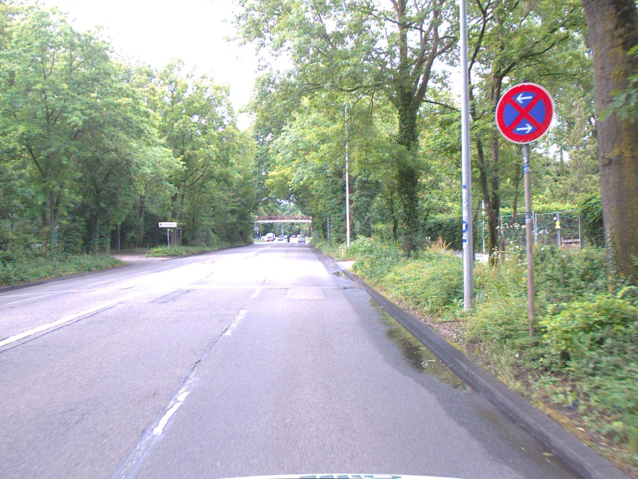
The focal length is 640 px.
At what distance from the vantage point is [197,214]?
68344 mm

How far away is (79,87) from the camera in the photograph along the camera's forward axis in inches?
1113

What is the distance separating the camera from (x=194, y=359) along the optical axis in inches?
303

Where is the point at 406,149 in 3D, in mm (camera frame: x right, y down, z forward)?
(2550, -2512, 18881)

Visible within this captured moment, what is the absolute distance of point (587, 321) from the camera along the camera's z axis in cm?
612

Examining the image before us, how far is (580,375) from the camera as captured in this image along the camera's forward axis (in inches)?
222

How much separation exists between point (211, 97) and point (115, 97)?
2713 cm

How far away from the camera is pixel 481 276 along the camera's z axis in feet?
36.4

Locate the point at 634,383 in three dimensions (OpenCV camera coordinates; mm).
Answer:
(2278, 991, 4667)

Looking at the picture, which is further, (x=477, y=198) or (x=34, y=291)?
(x=34, y=291)

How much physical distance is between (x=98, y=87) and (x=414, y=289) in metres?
22.6

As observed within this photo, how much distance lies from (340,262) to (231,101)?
109 ft

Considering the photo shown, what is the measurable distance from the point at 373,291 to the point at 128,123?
58.9ft

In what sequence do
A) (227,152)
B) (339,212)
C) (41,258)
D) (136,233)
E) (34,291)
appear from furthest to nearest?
1. (136,233)
2. (227,152)
3. (339,212)
4. (41,258)
5. (34,291)

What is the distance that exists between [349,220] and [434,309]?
32367 millimetres

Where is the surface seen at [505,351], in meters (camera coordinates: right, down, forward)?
(2.04, 1.16, 7.06)

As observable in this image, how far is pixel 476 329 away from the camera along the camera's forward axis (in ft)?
28.1

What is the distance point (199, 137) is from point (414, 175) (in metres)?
37.9

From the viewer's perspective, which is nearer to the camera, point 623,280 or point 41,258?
point 623,280

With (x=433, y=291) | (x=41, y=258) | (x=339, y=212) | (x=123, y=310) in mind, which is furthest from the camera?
(x=339, y=212)

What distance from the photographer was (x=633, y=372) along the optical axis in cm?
486

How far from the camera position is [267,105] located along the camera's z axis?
61.3ft

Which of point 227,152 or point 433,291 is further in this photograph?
point 227,152
